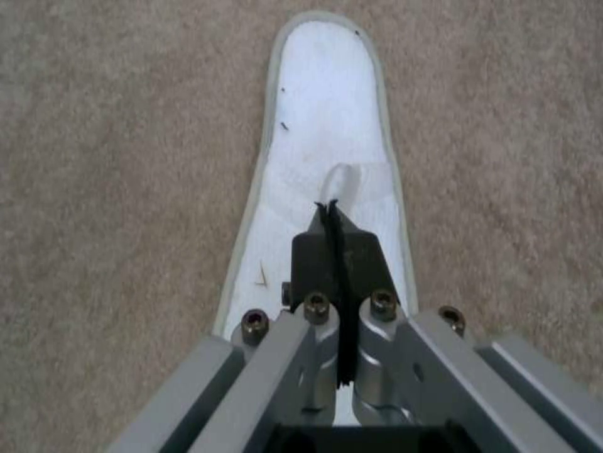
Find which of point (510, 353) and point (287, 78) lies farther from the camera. The farther one is point (287, 78).
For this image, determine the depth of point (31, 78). I'd say 207 millimeters.
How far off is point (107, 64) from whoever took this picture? Roughly 216 millimeters from the viewpoint.
